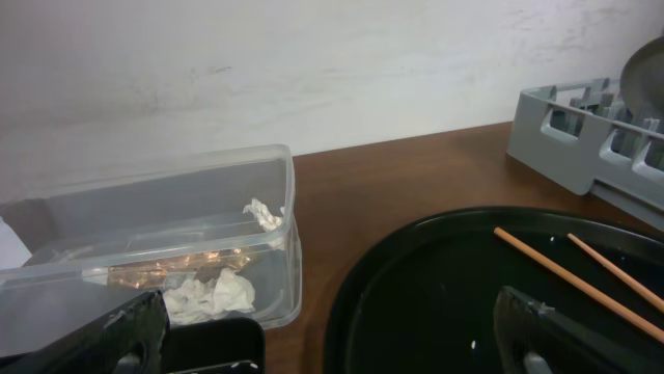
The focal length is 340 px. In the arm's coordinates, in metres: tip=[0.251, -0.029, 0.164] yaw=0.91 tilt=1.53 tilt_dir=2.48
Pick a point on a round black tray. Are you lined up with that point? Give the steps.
Round black tray: pixel (411, 316)
Where the gripper would land if lowered straight down: below the picture
Offset right in the picture ≈ 0.057 m
Offset up in the picture ≈ 0.139 m
Picture right, in the arm's axes = (cos(yaw), sin(yaw)) = (cos(0.91), sin(0.91)) = (0.614, 0.790)
Picture up, in the arm's axes = (-sin(yaw), cos(yaw)) = (-0.790, 0.614)
Move = offset right · picture right + offset up · picture up = 0.057 · (0.614, 0.790) + 0.139 · (-0.790, 0.614) = (-0.075, 0.130) m
Goal = tip + move = (0.251, -0.029) + (-0.075, 0.130) = (0.176, 0.101) m
Length of the move = √((-0.075)² + 0.130²) = 0.150 m
Lined up (within 0.02 m)? 0.150 ≥ 0.02, so no
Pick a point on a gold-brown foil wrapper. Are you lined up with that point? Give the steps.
Gold-brown foil wrapper: pixel (141, 275)
Where the gripper would land if lowered straight down: below the picture
Offset right in the picture ≈ -0.189 m
Offset up in the picture ≈ 0.166 m
Picture right, in the arm's axes = (cos(yaw), sin(yaw)) = (cos(0.91), sin(0.91)) = (0.614, 0.790)
Picture up, in the arm's axes = (-sin(yaw), cos(yaw)) = (-0.790, 0.614)
Move = offset right · picture right + offset up · picture up = -0.189 · (0.614, 0.790) + 0.166 · (-0.790, 0.614) = (-0.247, -0.047) m
Goal = tip + move = (0.251, -0.029) + (-0.247, -0.047) = (0.004, -0.076) m
Length of the move = √((-0.247)² + (-0.047)²) = 0.251 m
Lined up (within 0.02 m)? 0.251 ≥ 0.02, so no
